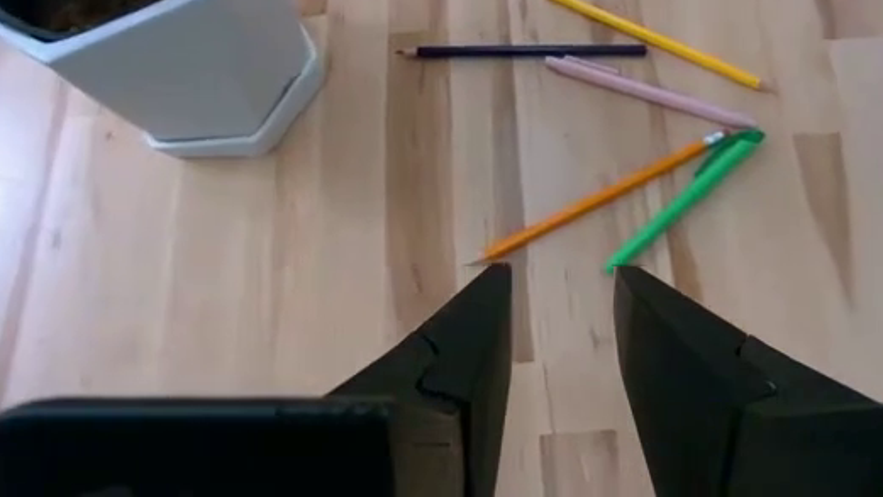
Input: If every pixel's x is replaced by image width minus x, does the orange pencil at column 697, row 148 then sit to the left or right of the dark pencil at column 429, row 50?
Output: left
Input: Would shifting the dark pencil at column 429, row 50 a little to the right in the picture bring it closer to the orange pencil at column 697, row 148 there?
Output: yes
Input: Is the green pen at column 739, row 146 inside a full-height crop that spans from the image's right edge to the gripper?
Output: yes
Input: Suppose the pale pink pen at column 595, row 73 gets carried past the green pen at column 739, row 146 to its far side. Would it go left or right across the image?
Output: right
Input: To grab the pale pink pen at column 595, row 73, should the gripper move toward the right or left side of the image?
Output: right
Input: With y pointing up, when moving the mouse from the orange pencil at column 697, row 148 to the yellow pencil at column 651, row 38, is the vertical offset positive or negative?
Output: positive
